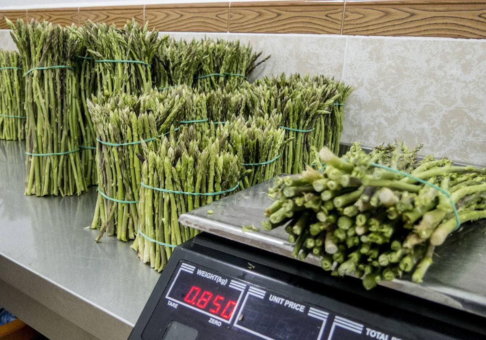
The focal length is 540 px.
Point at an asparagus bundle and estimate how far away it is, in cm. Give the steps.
Pixel: (49, 109)
Opposite edges: (43, 22), (56, 194)
Apparent span = sqrt((56 - 43)^2 + (194 - 22)^2) = 172 px
Real span ≈ 26.5 cm
Depth = focal length * real span / apparent span = 540 * 26.5 / 172 = 83.2 cm
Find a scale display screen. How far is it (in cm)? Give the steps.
Pixel: (205, 292)
Opposite edges: (172, 281), (237, 303)
Apparent span = sqrt((237 - 172)^2 + (303 - 281)^2) = 69 px
Real span ≈ 5.8 cm
Depth = focal length * real span / apparent span = 540 * 5.8 / 69 = 45.4 cm
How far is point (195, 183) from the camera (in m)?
0.576
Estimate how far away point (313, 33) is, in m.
0.972
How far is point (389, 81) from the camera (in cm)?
91.0
